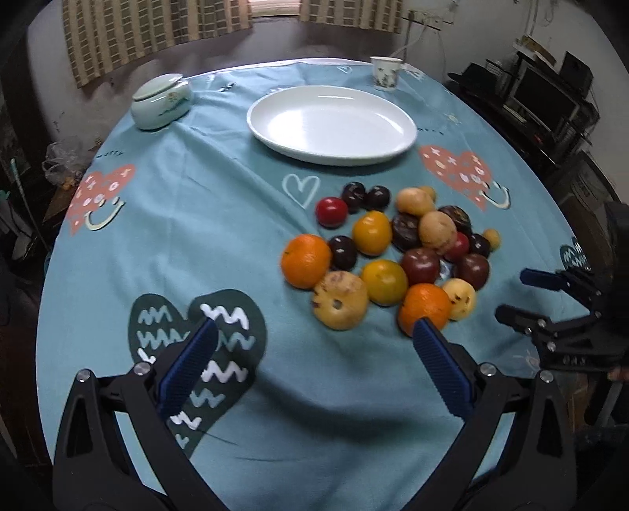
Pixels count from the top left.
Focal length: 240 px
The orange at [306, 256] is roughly 0.039 metres across.
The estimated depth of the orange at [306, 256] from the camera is 0.186 metres.
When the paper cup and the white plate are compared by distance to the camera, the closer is the white plate.
